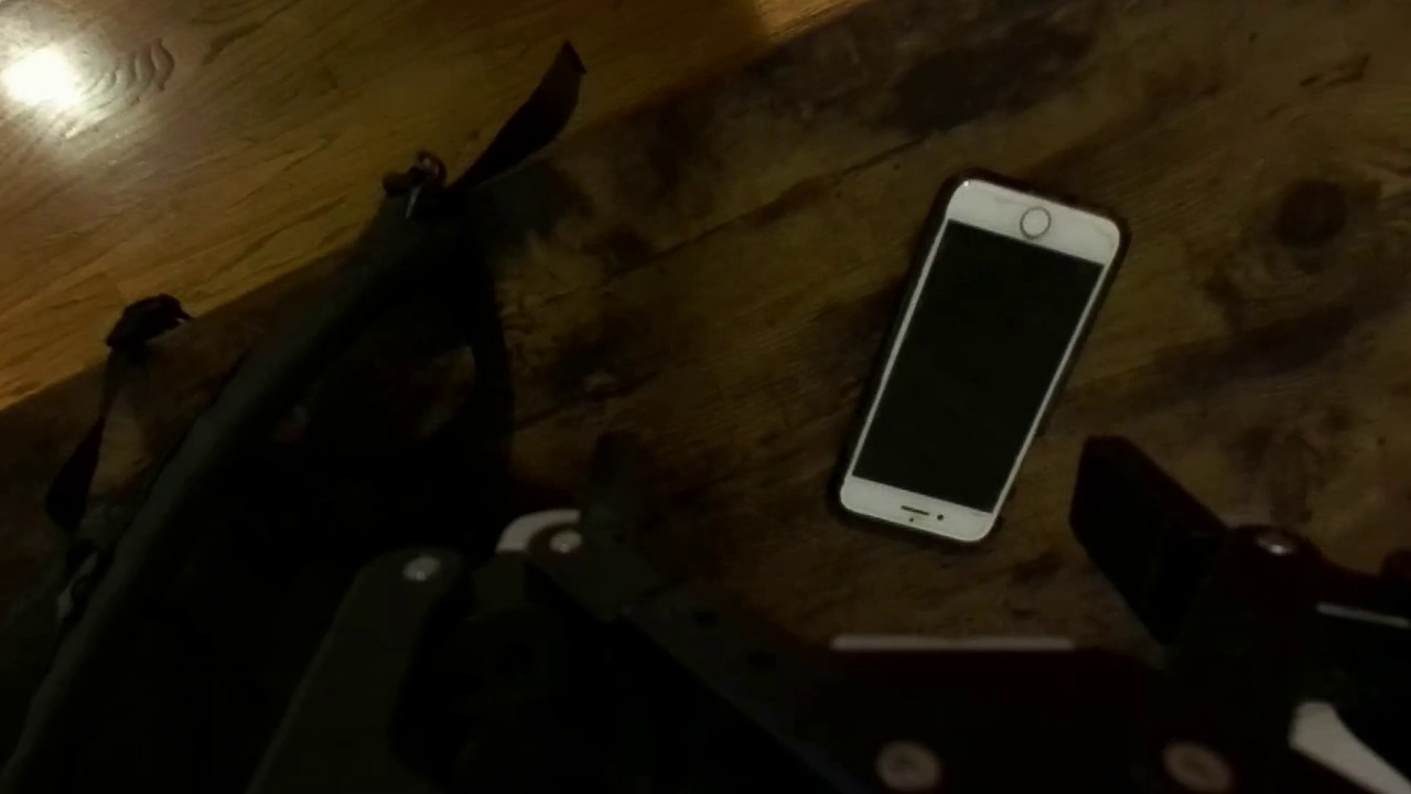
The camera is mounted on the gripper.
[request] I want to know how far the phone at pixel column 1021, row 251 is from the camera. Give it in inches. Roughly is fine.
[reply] 11 inches
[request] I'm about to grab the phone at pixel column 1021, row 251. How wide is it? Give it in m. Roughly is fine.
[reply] 0.07 metres
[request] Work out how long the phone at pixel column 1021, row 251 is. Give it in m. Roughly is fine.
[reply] 0.14 metres
